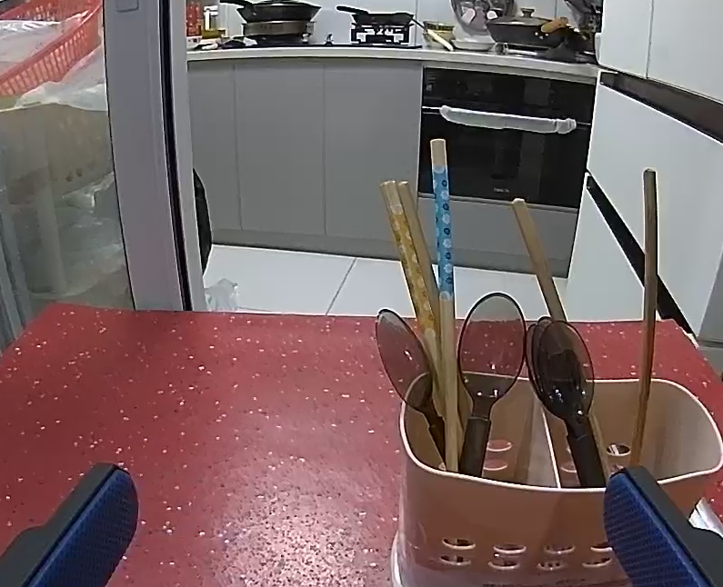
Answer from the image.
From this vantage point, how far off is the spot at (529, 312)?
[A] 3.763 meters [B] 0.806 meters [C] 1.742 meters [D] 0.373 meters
[C] 1.742 meters
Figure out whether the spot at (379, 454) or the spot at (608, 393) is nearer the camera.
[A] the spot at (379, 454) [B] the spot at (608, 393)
[B] the spot at (608, 393)
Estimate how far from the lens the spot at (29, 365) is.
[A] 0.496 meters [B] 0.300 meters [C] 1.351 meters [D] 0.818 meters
[A] 0.496 meters
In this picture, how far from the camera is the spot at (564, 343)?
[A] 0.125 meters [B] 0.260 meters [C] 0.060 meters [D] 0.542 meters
[B] 0.260 meters
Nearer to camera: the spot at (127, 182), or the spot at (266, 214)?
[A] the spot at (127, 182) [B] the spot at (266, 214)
[A] the spot at (127, 182)
